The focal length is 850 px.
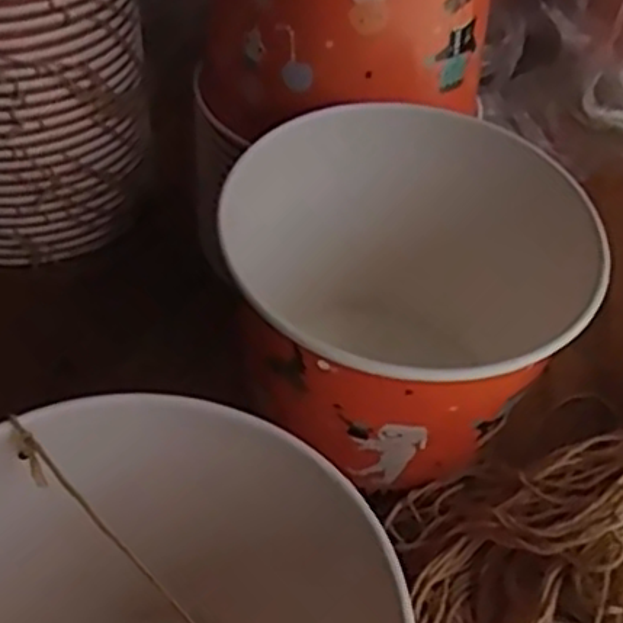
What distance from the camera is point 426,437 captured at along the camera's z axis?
1.159 ft

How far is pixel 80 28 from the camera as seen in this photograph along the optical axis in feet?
1.420

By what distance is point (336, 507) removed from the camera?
0.292 m

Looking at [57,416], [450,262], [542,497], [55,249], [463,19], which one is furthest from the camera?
[55,249]

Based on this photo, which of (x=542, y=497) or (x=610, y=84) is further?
(x=610, y=84)

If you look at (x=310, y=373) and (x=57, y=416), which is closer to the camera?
(x=57, y=416)

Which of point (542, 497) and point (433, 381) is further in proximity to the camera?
point (542, 497)

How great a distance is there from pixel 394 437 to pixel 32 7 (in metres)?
0.266

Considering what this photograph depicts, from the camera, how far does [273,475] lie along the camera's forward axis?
0.947 ft

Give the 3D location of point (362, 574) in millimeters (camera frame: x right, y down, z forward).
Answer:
(18, 93, 301)

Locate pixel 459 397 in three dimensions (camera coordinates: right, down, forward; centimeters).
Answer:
(5.7, 3.3, 33.0)

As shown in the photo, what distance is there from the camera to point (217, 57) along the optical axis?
0.442 metres

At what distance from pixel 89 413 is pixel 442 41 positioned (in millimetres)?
244

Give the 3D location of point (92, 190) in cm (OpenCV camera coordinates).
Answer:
(-13.0, -7.2, 50.5)

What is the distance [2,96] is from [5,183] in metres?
0.056

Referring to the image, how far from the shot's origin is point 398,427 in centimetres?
34.7

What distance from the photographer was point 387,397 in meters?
0.329

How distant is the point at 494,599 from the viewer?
1.090ft

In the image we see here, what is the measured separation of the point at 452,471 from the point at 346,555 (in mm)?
104

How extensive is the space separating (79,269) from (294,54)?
0.202 metres

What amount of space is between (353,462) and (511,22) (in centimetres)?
38.6

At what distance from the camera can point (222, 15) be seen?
1.396 feet

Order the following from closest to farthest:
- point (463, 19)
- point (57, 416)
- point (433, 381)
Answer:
point (57, 416) → point (433, 381) → point (463, 19)
